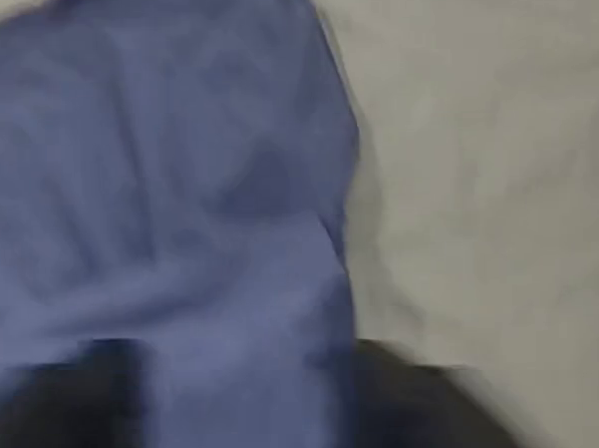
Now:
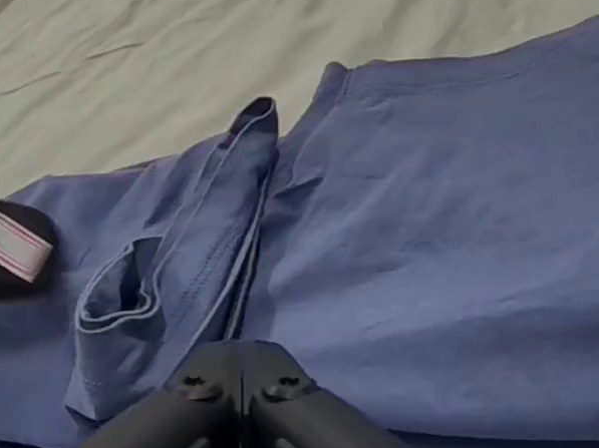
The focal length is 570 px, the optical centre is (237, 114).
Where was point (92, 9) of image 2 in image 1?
out of view
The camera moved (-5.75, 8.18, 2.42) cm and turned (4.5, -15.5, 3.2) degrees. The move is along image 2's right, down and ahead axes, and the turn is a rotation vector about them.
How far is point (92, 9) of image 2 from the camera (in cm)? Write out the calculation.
Match in image 1: out of view, so can't triangulate
Estimated depth ≈ 55.8 cm
